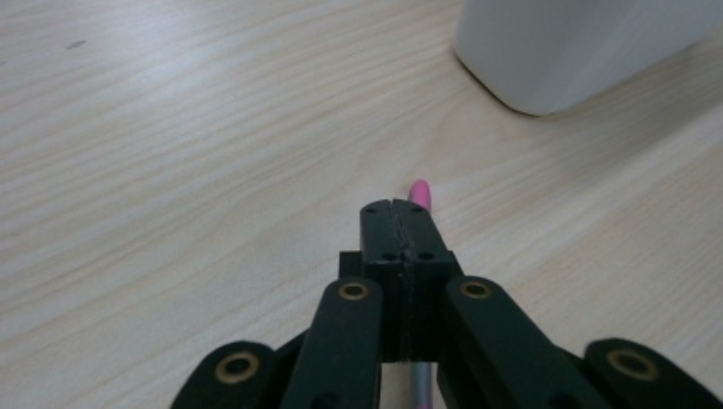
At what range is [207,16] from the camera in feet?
0.644

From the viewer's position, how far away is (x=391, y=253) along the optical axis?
8.0 cm

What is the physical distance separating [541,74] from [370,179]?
0.273 feet

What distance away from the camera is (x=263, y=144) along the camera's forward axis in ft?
0.522

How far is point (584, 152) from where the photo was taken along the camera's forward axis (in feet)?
0.544

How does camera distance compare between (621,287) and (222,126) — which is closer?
(621,287)

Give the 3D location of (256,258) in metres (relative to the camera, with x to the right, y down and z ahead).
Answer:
(-0.038, 0.019, 0.135)

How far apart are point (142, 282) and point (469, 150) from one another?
0.139 metres

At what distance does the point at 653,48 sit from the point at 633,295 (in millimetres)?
119

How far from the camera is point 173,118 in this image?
0.538 ft

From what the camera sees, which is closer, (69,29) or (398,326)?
(398,326)

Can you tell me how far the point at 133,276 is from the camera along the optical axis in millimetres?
130

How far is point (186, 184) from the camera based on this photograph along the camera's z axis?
148 millimetres

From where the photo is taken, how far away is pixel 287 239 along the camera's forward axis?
0.457 feet

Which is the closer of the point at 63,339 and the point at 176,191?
the point at 63,339

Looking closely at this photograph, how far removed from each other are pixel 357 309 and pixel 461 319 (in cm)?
1.8

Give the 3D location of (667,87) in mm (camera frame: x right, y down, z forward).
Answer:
(157, -60, 189)

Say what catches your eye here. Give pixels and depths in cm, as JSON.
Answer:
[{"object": "white holder", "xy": [563, 51], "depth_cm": 14.2}]
